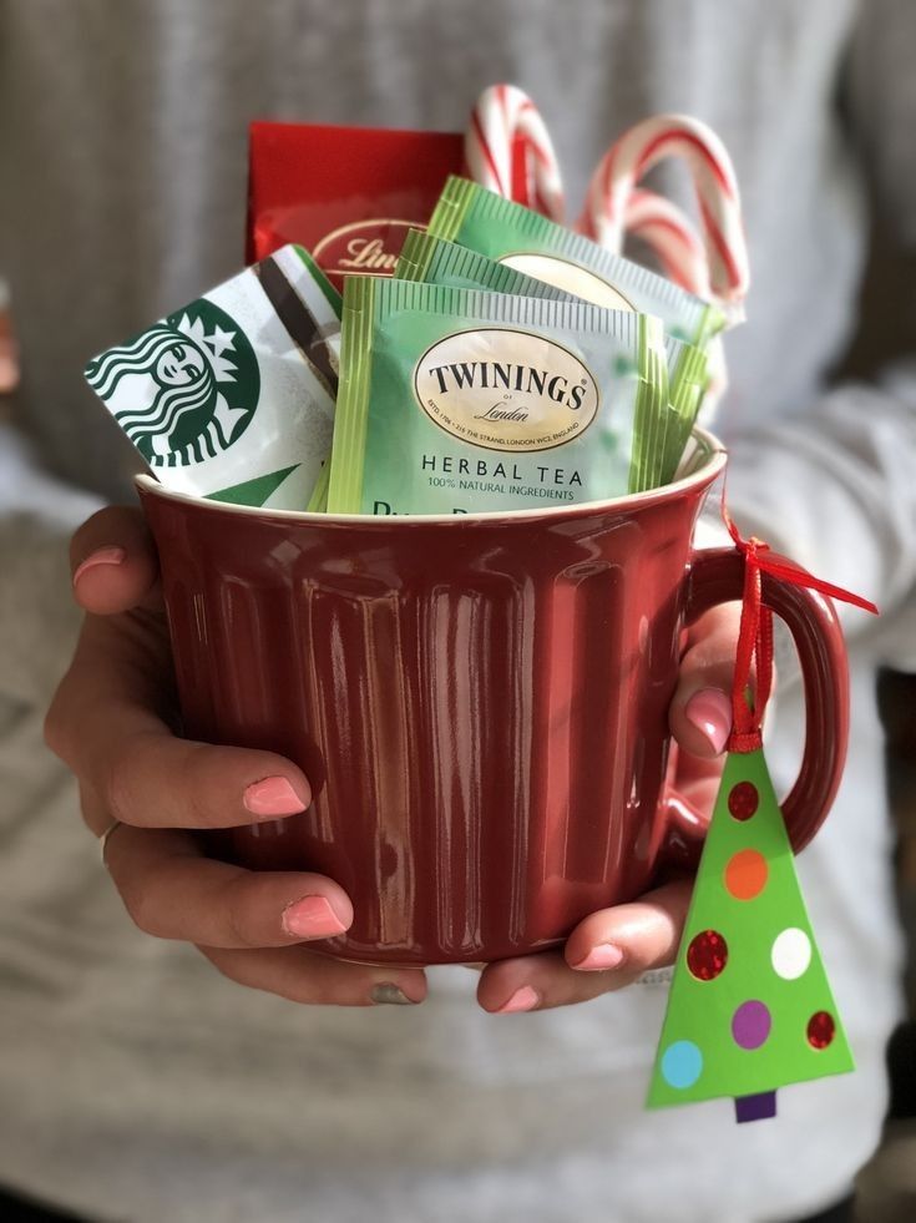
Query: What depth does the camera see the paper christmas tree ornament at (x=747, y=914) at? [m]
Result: 0.349 meters.
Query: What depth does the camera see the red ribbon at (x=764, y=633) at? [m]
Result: 0.338 meters.
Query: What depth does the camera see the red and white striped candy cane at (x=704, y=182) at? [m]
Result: 0.420 meters.
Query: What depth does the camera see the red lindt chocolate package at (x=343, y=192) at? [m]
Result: 0.391 meters.
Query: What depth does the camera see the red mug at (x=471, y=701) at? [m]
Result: 0.318 meters.
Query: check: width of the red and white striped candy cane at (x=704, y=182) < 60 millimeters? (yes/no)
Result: Yes.
